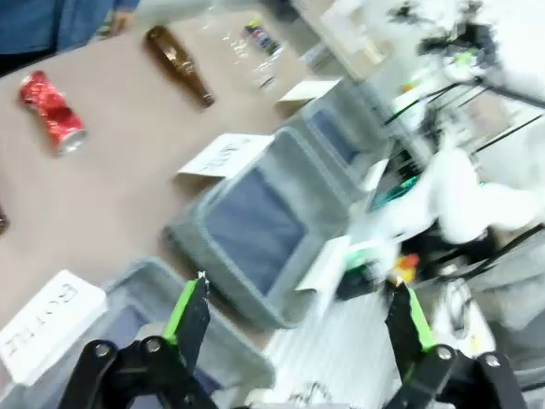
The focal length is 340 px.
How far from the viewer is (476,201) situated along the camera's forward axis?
27.06 inches

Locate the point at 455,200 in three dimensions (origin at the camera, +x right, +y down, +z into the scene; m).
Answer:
(0.423, -0.010, 0.706)

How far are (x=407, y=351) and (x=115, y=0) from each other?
773 mm

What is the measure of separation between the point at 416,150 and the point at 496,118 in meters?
1.019

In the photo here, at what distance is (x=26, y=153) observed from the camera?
374 millimetres

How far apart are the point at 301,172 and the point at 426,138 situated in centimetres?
158.2

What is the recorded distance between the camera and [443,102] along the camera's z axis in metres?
2.346

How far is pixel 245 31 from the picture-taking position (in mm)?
825

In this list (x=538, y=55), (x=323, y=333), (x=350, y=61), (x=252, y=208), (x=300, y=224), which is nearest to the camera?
(x=252, y=208)

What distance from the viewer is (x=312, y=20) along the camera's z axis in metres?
1.640

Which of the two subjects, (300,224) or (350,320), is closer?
(300,224)

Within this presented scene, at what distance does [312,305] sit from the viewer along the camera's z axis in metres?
0.483

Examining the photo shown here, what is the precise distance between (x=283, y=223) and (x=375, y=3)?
3.157 m

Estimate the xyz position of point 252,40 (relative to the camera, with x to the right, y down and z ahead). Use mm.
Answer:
(-51, -428, 811)

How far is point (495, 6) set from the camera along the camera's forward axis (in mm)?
2240

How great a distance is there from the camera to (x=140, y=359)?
9.5 cm

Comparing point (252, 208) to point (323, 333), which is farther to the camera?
point (323, 333)

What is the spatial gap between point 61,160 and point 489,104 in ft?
8.845

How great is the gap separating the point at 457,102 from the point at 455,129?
9.32 inches

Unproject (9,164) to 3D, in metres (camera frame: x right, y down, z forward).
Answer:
(-0.351, -0.055, 0.352)

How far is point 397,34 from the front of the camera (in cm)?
287.9

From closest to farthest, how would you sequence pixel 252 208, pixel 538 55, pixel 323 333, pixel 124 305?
1. pixel 124 305
2. pixel 252 208
3. pixel 323 333
4. pixel 538 55
